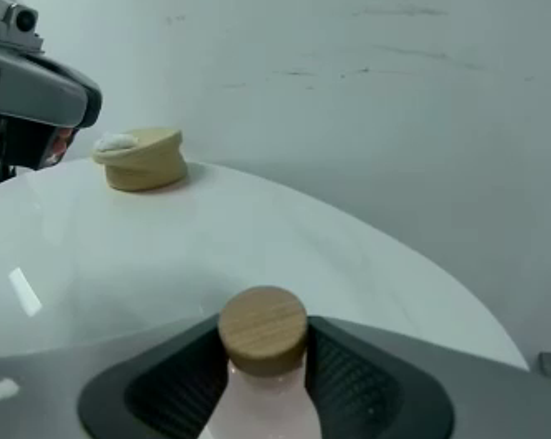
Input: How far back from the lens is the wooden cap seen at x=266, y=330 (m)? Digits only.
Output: 0.092
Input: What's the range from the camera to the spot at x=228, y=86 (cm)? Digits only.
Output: 44.0
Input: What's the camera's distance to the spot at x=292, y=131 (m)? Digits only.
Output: 0.432
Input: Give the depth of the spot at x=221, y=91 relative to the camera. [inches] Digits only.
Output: 17.8
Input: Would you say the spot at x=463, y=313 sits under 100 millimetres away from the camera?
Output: No.
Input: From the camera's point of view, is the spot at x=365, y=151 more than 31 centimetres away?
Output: Yes.
